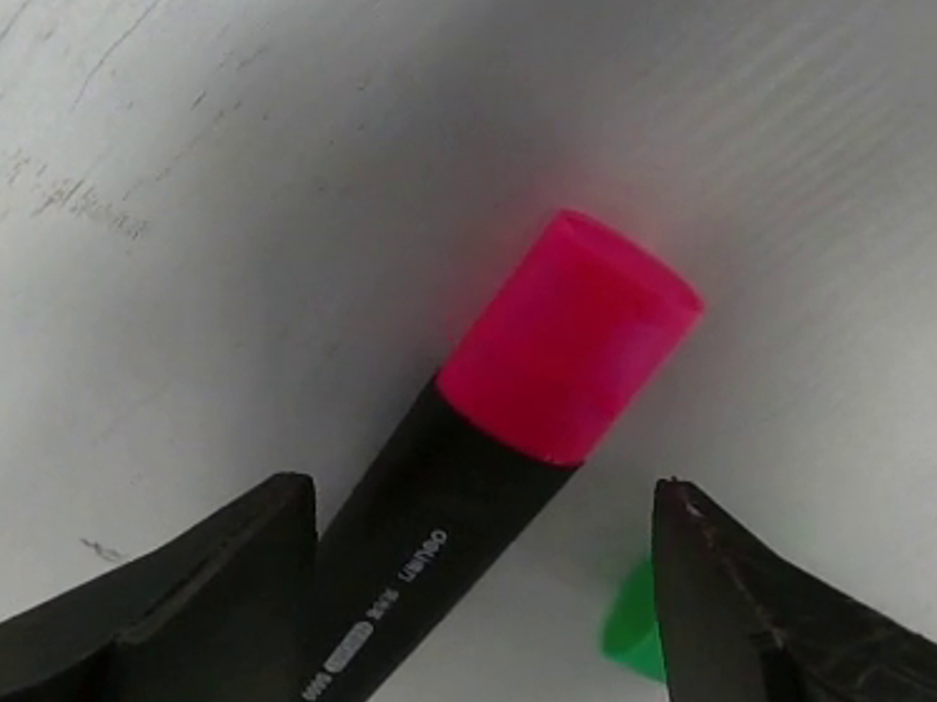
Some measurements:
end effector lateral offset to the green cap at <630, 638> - 2.6 centimeters to the right
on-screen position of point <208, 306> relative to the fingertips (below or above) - above
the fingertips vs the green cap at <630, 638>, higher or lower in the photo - higher
